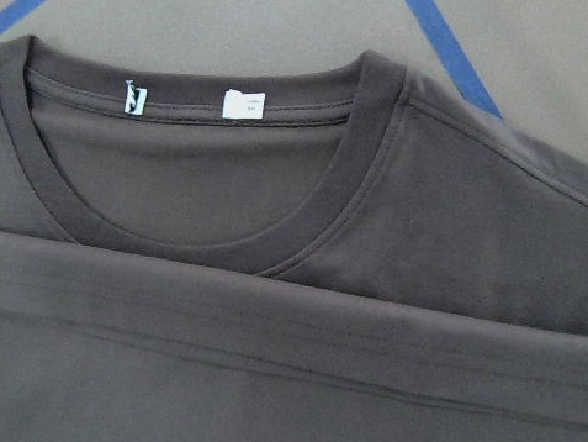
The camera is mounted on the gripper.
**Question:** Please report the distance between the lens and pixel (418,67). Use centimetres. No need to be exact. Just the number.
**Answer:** 25

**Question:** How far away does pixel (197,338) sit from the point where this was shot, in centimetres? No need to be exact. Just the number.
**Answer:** 27

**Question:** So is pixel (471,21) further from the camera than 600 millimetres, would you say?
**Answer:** no

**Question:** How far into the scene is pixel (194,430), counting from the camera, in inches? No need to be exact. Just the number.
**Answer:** 11

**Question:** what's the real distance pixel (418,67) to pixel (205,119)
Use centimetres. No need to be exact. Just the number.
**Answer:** 10

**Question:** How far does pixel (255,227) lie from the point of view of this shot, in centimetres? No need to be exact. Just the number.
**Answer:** 26

